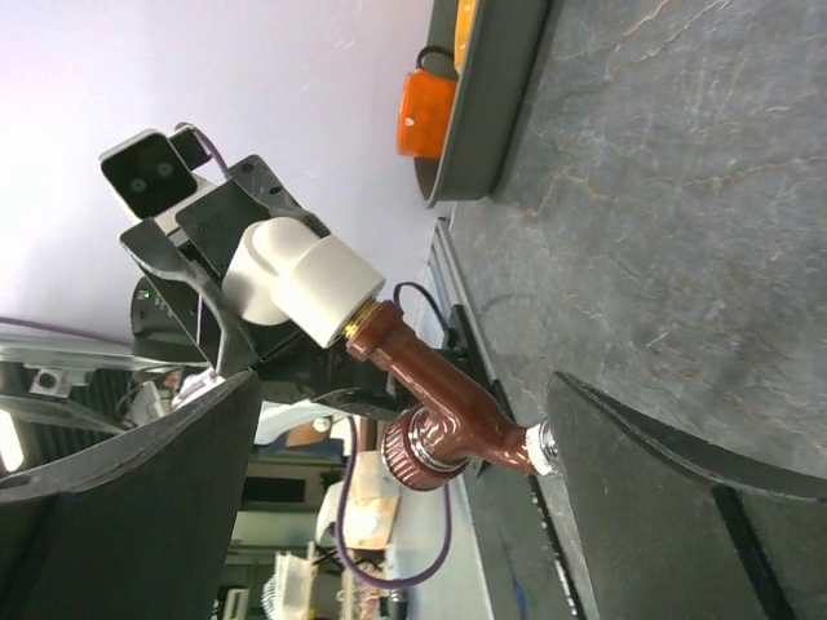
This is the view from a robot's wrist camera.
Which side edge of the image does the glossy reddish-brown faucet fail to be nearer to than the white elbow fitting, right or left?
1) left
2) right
1)
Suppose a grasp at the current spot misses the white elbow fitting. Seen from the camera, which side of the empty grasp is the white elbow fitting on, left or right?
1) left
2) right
1)
